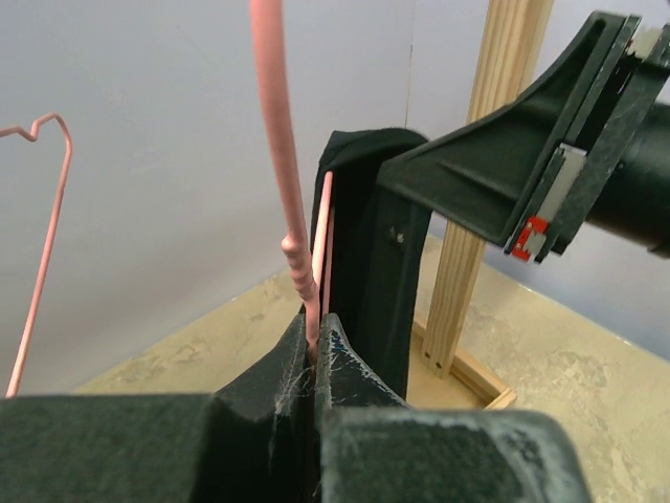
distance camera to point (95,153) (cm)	48.9
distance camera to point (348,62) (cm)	68.7
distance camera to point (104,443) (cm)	3.0
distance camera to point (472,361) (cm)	57.0
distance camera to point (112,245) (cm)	55.5
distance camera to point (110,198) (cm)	52.5
